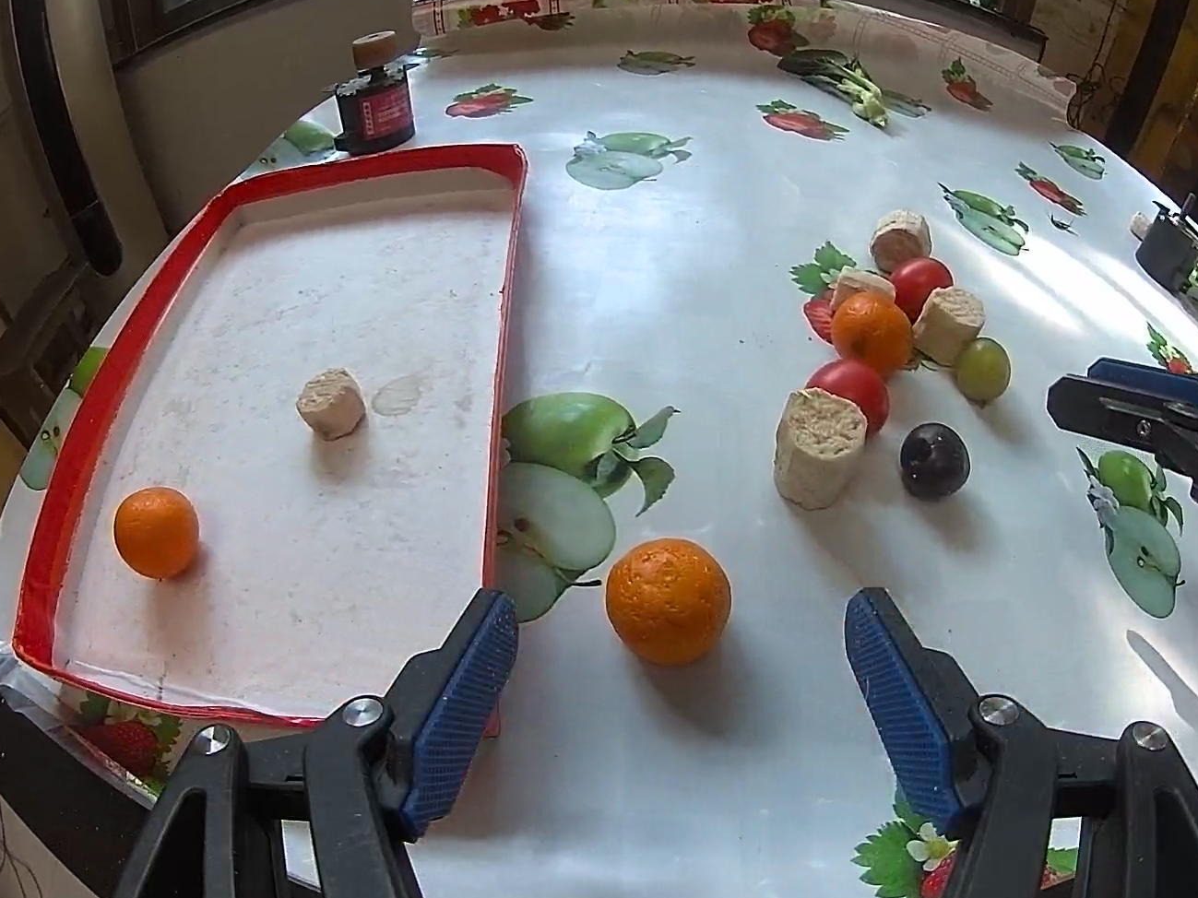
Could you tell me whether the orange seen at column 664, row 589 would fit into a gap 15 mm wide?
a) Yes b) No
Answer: b
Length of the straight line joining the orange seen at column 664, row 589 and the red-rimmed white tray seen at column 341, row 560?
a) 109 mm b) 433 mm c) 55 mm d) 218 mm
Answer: a
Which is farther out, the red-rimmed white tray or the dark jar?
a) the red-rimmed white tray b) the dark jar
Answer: b
